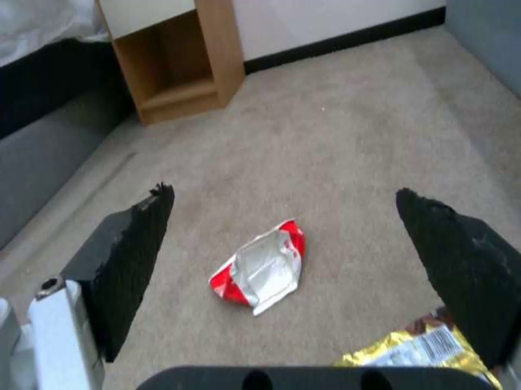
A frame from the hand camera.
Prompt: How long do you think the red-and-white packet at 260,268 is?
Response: 13.7 cm

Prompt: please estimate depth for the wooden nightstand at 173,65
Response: 131.3 cm

